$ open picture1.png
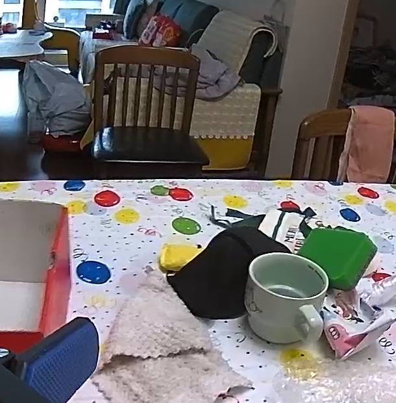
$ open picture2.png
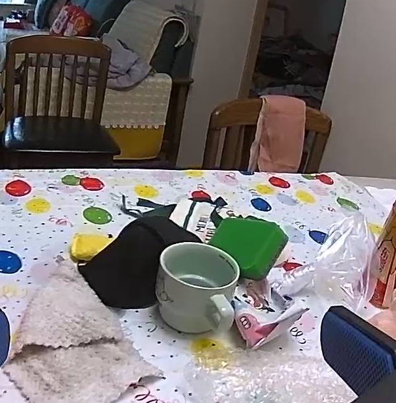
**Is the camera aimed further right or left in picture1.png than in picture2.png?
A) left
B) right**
A

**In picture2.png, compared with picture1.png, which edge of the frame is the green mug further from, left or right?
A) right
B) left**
A

